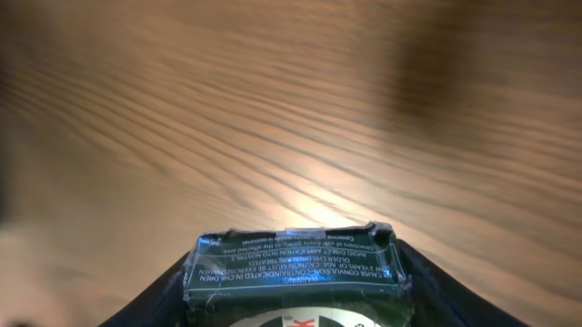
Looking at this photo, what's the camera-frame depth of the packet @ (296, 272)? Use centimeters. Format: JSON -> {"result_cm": 6.7}
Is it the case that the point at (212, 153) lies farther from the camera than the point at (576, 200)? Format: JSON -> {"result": true}
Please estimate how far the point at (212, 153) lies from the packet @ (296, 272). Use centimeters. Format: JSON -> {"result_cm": 19.4}
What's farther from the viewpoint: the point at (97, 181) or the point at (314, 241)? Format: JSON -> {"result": "point at (97, 181)"}
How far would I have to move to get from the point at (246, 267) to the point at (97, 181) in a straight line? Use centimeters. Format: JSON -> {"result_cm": 32.2}
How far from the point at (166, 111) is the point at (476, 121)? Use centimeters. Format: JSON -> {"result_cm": 23.1}
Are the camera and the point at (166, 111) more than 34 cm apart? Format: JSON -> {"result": false}
